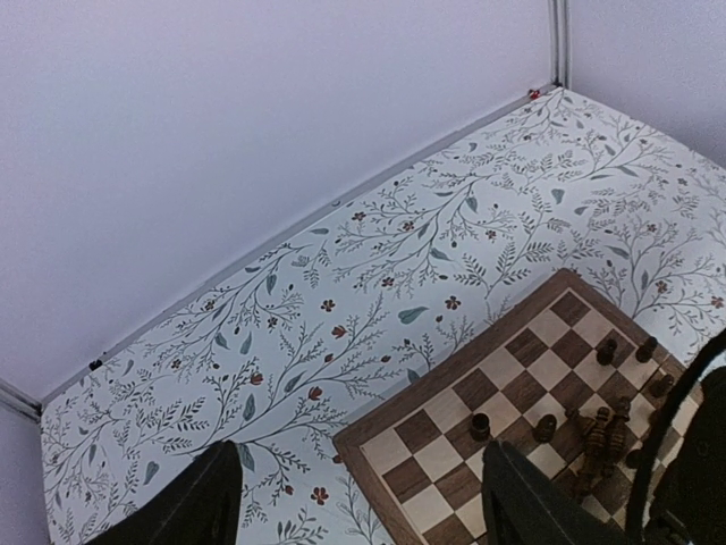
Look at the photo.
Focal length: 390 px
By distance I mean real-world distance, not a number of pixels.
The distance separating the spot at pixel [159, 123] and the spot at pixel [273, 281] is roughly 25 cm.
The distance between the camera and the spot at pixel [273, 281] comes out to 49 cm.
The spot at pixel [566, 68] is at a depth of 64 cm.
